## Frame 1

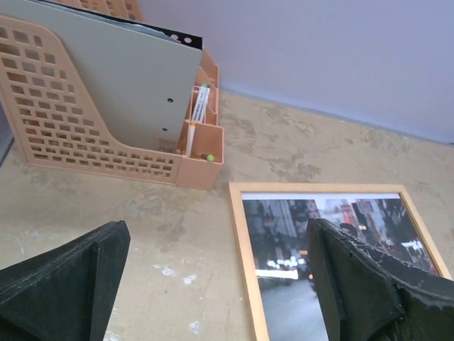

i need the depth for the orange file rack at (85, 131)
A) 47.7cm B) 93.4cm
A)

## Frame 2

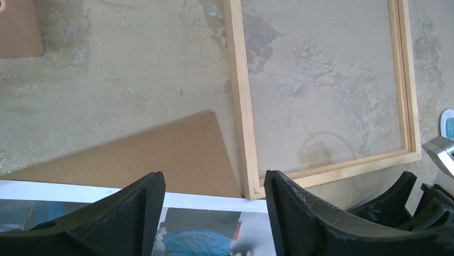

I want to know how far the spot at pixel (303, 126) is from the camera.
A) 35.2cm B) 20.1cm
A)

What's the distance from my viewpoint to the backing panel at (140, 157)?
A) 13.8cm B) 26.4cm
B)

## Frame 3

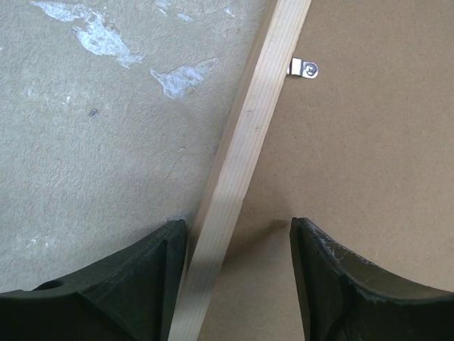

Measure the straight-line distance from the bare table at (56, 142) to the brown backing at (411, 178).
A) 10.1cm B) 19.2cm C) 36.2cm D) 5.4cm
B)

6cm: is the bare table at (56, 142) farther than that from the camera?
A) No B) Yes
B)

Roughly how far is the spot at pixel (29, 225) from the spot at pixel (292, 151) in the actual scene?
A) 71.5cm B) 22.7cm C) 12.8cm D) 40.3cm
C)

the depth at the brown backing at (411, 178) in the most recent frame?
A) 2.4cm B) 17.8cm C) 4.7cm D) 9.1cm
B)

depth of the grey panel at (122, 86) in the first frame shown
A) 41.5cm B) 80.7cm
A)

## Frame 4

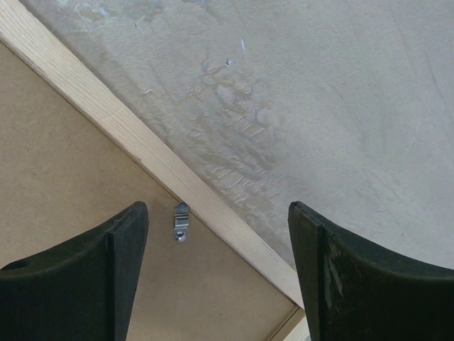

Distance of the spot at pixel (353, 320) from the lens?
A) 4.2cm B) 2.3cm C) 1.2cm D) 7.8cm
D)

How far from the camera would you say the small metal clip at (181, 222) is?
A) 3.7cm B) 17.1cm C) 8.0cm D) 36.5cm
B)

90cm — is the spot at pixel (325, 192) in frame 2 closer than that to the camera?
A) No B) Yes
B)

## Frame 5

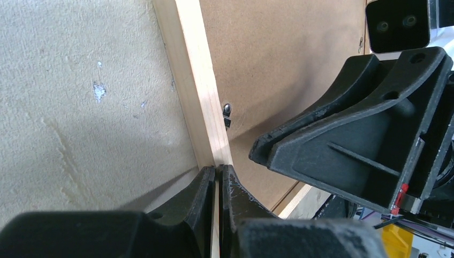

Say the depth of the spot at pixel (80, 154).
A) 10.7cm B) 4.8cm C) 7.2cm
A)

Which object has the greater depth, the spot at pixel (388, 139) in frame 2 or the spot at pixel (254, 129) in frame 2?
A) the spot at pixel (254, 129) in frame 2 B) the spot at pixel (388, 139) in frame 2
B)

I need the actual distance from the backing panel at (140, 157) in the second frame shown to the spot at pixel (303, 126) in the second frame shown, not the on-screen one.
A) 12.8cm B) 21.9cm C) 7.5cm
B)

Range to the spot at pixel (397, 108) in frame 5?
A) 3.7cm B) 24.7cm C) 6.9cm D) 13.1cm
D)

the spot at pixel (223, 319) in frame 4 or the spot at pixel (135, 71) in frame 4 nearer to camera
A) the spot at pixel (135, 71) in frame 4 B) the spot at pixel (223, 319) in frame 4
A)

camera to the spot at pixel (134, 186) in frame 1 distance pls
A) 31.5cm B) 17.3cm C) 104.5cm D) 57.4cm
D)

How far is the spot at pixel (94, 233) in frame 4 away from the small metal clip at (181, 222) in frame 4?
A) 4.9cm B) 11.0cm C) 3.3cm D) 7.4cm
D)

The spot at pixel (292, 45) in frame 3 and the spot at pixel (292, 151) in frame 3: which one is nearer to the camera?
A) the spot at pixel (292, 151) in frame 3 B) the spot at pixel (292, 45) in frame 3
B)

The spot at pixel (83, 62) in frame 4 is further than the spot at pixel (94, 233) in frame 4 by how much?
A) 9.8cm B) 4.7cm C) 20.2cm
B)

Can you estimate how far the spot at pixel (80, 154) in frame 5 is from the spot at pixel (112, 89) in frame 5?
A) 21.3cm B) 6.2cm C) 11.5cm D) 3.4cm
D)

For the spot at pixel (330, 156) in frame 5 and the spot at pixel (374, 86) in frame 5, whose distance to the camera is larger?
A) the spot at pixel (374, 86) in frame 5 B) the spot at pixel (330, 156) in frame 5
A)

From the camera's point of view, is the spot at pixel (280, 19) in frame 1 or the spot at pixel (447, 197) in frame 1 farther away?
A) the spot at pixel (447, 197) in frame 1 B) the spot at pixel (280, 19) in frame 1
A)

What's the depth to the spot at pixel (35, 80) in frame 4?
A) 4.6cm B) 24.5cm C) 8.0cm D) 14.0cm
D)

